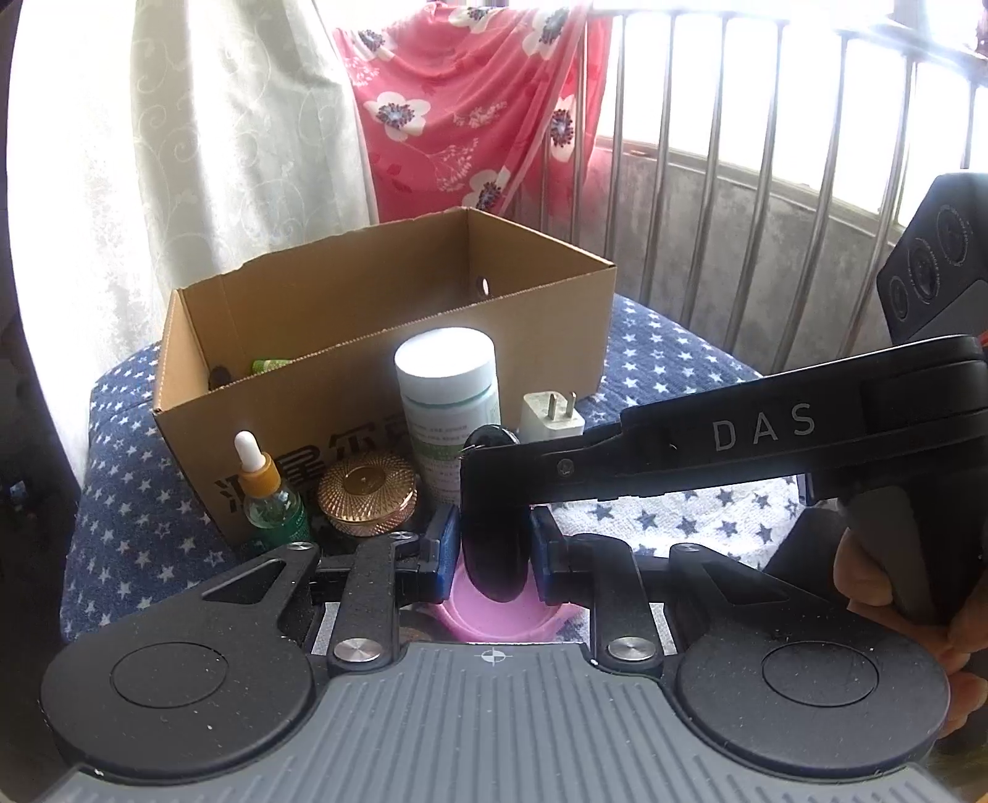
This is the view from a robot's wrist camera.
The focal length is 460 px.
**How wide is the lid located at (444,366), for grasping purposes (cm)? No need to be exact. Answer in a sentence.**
I'd estimate 5 centimeters.

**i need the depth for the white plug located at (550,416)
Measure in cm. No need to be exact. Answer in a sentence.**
The camera is 26 centimeters from the white plug located at (550,416).

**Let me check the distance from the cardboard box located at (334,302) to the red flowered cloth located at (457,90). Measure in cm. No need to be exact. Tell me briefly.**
Looks like 114 centimeters.

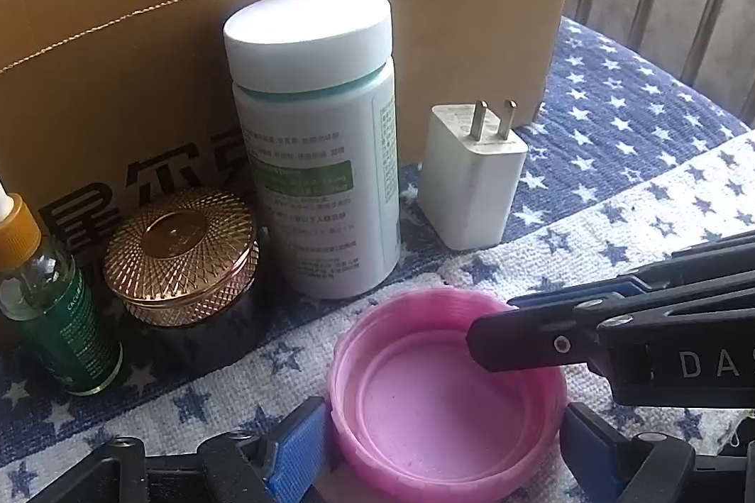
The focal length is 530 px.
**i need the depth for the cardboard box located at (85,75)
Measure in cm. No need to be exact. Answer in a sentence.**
The camera is 12 centimeters from the cardboard box located at (85,75).

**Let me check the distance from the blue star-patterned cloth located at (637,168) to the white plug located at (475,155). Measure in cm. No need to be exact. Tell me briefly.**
Looks like 13 centimeters.

